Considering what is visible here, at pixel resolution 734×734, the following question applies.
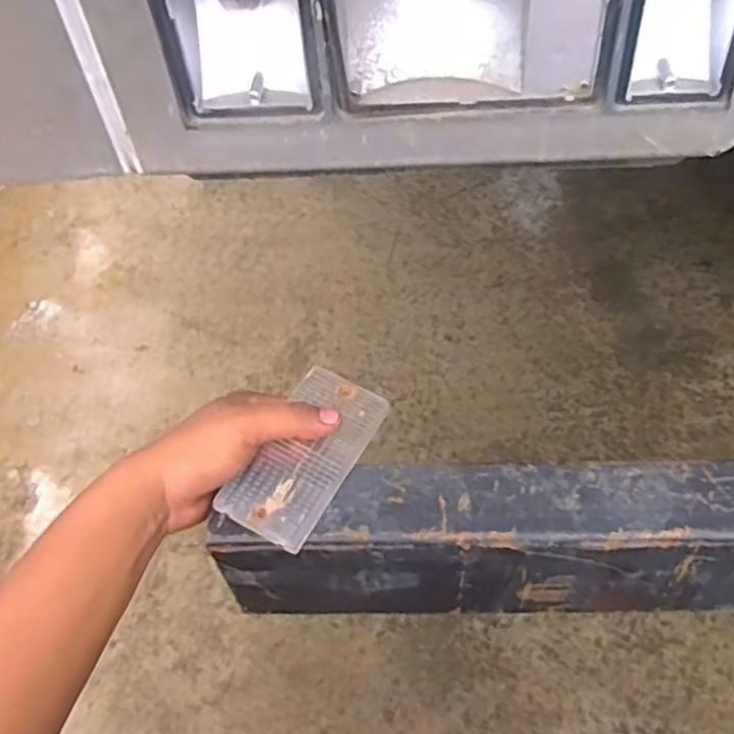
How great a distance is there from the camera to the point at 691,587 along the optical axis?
472mm

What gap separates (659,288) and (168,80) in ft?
3.401

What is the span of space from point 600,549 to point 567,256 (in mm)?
952

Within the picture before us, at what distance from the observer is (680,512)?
436 mm

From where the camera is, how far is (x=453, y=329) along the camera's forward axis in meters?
1.224

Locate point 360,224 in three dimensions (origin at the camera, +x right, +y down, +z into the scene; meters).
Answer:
(-0.008, -0.274, 1.406)

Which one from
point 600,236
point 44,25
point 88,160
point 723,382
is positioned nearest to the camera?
point 44,25

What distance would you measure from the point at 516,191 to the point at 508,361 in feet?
1.411

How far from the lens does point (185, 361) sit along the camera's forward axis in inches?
48.28

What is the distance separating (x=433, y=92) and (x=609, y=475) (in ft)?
0.861

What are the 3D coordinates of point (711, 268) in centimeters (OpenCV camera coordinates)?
(61.5, -17.3, 125.6)

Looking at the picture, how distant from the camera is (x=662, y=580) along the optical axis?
469 mm

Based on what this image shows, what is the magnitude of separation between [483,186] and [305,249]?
377 mm

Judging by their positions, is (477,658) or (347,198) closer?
(477,658)

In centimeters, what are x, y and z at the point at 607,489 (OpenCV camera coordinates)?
(15.6, 7.9, 45.3)

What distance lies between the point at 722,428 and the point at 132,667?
895 millimetres

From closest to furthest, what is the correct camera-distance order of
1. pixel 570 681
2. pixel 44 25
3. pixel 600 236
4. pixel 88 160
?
pixel 44 25
pixel 88 160
pixel 570 681
pixel 600 236

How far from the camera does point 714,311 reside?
3.922 ft

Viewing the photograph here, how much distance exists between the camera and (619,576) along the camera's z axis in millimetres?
469

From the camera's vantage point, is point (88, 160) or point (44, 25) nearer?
point (44, 25)

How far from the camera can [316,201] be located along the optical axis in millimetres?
1455

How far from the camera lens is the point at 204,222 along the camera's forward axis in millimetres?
1453

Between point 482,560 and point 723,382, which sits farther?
point 723,382
